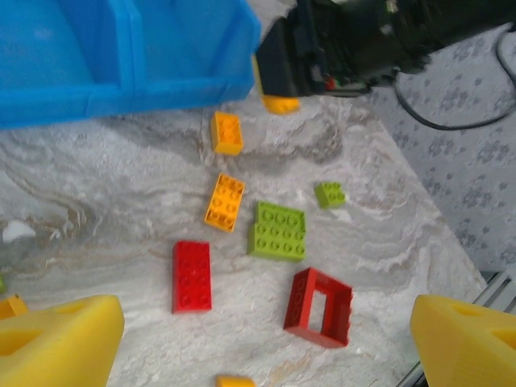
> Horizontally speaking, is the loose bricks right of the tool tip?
Yep.
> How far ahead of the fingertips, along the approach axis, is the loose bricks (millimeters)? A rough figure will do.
231 millimetres.
